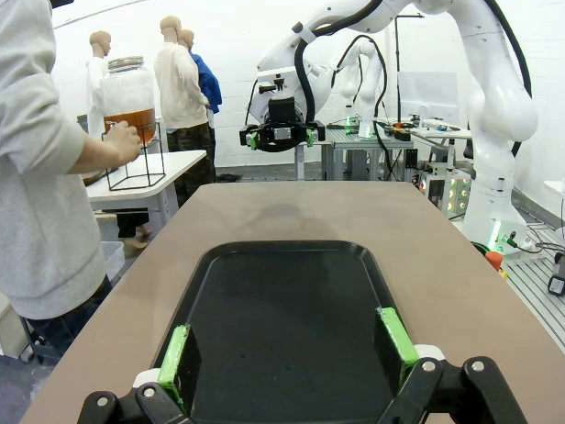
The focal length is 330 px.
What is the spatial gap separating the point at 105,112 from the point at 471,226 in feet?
3.396

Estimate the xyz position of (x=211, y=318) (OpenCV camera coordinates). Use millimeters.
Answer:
(-88, 130, 389)

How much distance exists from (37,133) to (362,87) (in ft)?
7.617

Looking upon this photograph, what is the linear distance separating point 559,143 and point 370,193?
267.1 centimetres

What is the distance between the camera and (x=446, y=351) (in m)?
0.316

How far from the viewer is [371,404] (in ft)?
0.864

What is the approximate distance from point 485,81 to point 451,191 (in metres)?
2.253

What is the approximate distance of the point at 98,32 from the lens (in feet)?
5.773

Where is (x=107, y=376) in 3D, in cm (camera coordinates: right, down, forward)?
(-18.9, 17.4, 29.1)

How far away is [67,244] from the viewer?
510 millimetres

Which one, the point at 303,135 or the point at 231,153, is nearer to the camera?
the point at 303,135

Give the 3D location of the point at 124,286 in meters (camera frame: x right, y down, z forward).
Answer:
(-0.239, 0.110, 0.452)

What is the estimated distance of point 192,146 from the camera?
2253 mm

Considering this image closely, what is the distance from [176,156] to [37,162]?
0.864 m

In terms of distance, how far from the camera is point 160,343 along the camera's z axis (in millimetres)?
345

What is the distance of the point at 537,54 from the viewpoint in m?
2.169

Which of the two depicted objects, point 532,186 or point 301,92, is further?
point 532,186

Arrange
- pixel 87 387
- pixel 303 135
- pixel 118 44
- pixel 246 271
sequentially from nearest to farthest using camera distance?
1. pixel 87 387
2. pixel 246 271
3. pixel 303 135
4. pixel 118 44

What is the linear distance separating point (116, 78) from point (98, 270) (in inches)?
20.61

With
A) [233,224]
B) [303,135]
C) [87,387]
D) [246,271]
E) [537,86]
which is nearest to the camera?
[87,387]

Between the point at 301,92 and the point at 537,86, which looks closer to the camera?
the point at 301,92

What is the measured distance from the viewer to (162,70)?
6.651ft

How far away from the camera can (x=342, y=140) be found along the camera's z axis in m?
2.372
